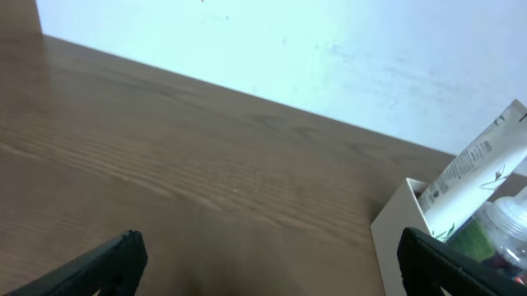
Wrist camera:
Only counting the approach direction, the bottle near (491, 238) is forward of the fingertip plane by 0.12 m.
The horizontal offset in the image from the tool tip to the bottle near (491, 238) is 0.22 m right.
Relative to the gripper, the tube near (480, 168) is on the right.
The axial distance from the jaws to the tube near (480, 168) is 0.14 m.
